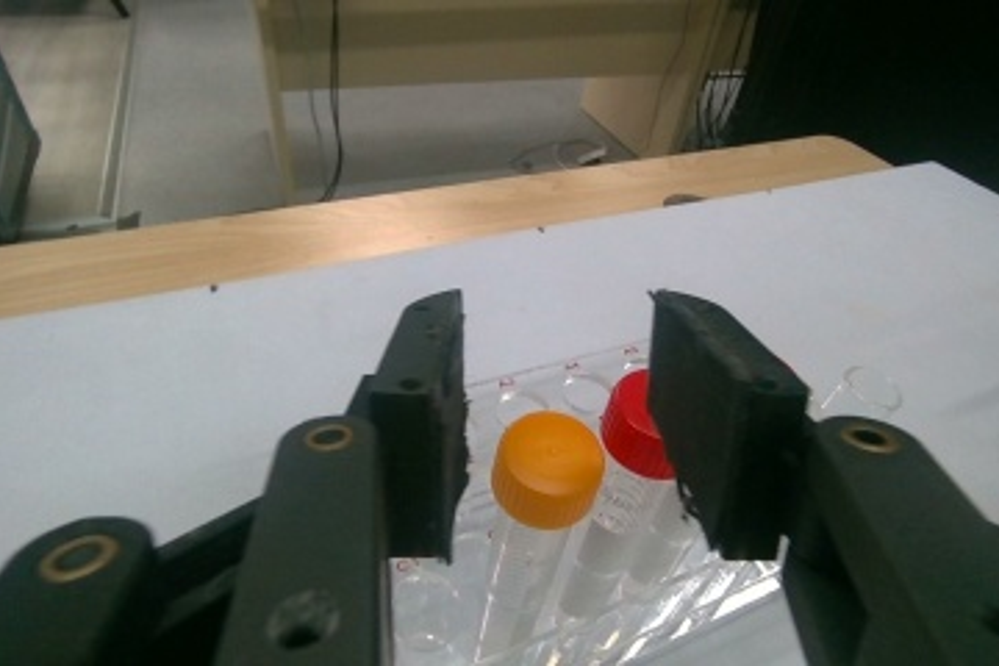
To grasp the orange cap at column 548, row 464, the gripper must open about 16 millimeters.
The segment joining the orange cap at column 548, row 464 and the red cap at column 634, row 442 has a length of 15 millimeters.
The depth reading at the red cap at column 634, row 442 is 99 millimeters.
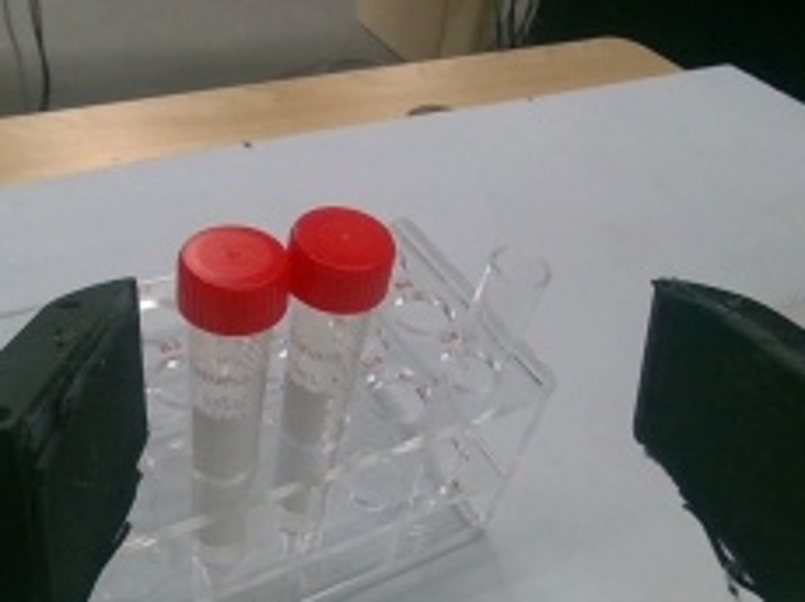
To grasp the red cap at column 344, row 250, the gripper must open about 20 millimeters.
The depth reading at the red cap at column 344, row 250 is 145 millimeters.
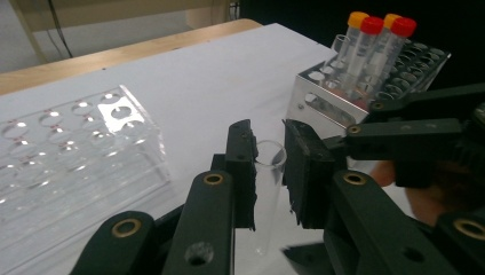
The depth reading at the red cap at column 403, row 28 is 248 millimeters.
